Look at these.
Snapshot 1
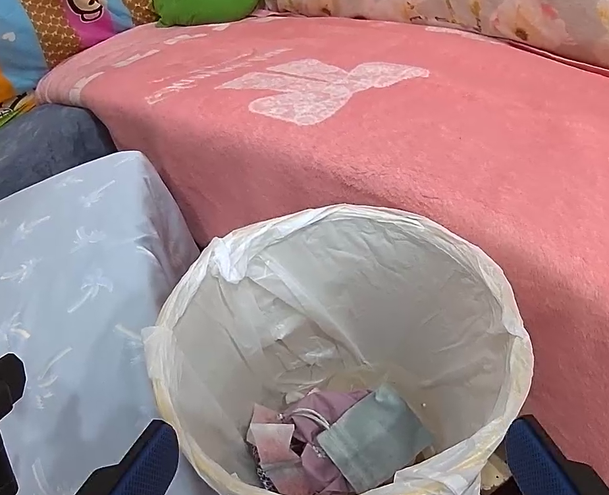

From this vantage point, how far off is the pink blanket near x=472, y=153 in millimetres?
369 mm
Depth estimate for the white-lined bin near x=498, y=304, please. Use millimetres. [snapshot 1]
258 mm
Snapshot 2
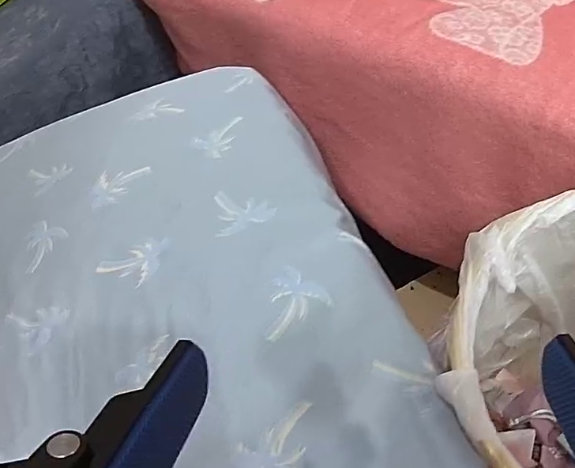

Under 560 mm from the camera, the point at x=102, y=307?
Yep
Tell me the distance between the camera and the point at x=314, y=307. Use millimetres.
291 mm
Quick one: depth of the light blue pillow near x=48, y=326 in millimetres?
310 mm
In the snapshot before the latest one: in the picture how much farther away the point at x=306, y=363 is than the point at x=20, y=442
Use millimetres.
227 mm
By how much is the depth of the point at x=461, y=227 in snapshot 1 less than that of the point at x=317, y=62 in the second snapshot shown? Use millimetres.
161 mm
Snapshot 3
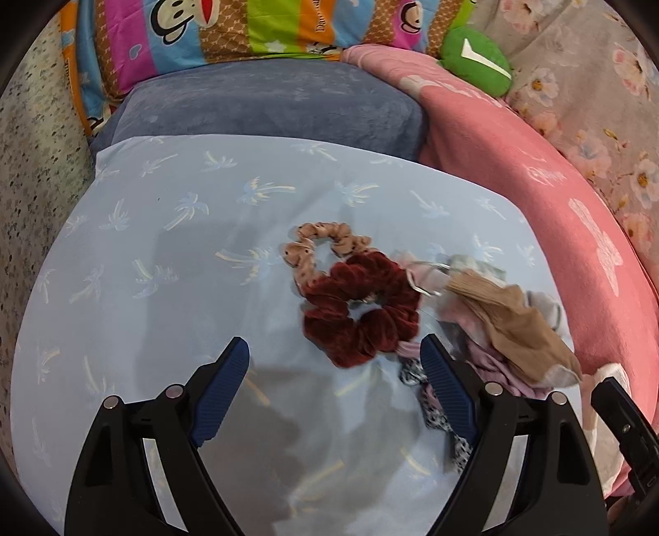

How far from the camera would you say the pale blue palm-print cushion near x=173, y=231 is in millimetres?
195 mm
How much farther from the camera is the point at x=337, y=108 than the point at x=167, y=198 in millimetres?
225 mm
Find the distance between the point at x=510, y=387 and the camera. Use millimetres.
131 mm
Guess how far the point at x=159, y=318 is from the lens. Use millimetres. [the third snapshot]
153 mm
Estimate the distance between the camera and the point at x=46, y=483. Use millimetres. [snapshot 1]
190 mm
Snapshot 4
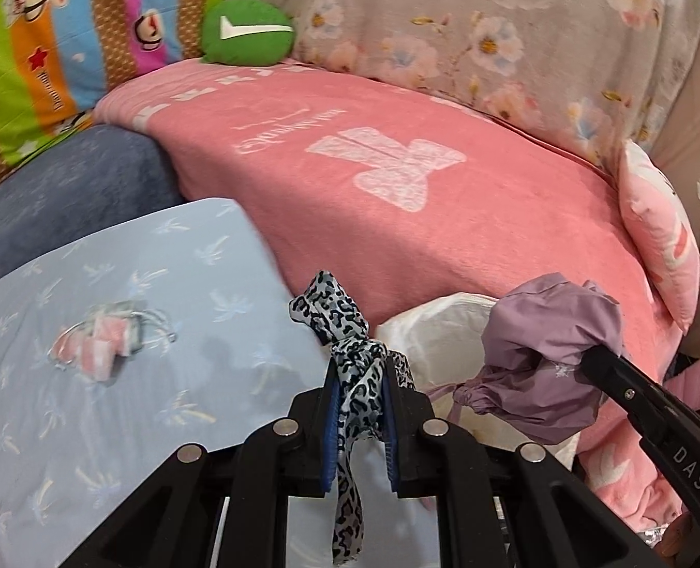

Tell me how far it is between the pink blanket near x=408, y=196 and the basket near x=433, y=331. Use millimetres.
190 mm
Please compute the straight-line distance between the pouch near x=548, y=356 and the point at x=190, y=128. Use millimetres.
661 mm
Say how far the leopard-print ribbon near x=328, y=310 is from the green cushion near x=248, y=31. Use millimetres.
1195 mm
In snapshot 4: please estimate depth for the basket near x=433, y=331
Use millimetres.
381 mm
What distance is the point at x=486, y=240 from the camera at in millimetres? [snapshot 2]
276 mm
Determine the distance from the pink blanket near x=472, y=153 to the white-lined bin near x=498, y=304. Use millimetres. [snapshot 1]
175 mm
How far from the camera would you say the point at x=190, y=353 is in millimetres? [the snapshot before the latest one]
147 mm
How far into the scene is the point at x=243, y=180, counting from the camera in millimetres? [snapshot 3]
242 mm
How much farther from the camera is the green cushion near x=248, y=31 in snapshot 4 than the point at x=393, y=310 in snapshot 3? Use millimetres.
646 mm
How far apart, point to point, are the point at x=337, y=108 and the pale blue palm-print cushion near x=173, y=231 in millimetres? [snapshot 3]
410 mm
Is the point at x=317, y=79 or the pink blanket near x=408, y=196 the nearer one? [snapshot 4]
The pink blanket near x=408, y=196
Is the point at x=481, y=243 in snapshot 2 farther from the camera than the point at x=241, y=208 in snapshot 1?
Nope
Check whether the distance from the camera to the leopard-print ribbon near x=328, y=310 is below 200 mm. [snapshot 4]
Yep
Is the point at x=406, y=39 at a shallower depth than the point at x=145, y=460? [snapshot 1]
Nope
